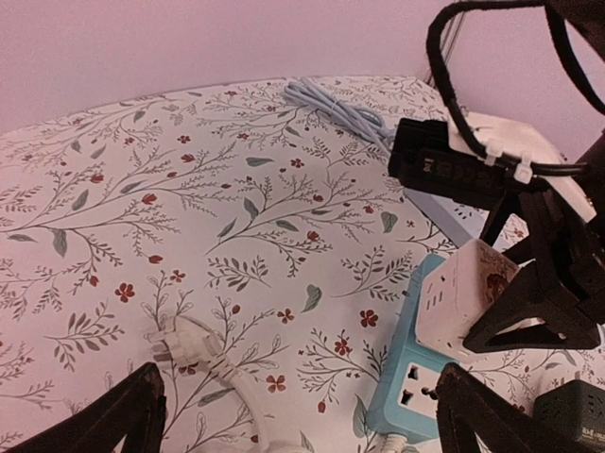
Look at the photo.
Assuming the lens faces south, is the strip west or east of the white plug?
=> west
Working up from the photo's lower edge, would the adapter be met later than the strip?
=> yes
Suppose the strip is rotated so it points at the white plug. Does it then point right or left in the camera's view?
=> left
If this image were displayed mirrored, would the adapter show up on the left or right half?
=> left
In photo terms, if a rope tied to the adapter is pulled leftwards, does the adapter move toward the centre or away from the centre?
=> toward the centre
